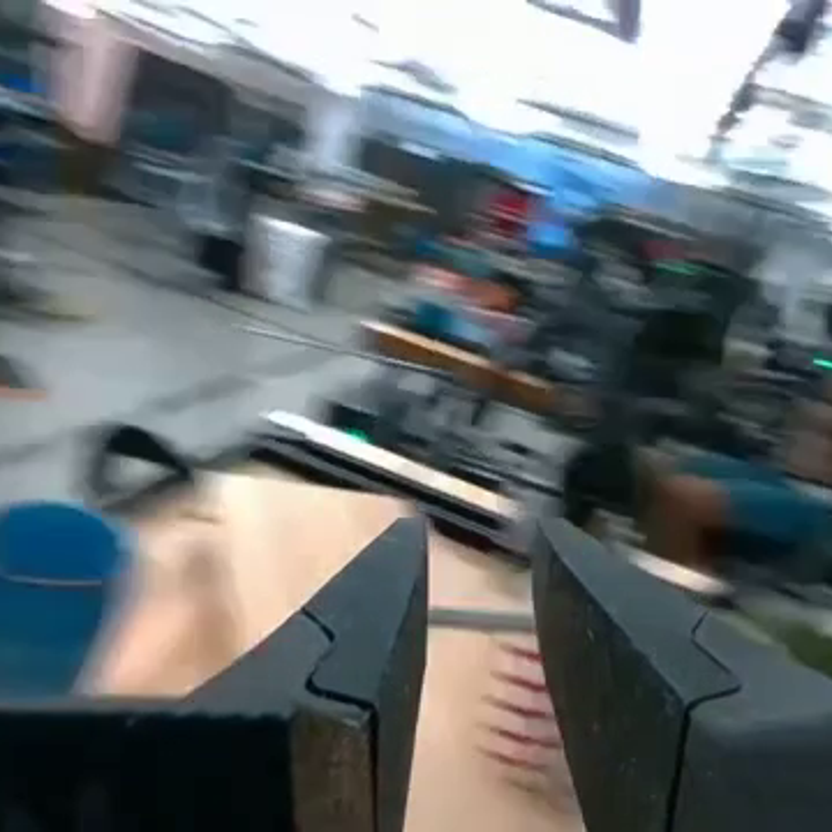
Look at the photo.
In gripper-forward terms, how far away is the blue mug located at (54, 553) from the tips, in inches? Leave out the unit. 10.9
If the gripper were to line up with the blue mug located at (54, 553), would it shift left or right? left
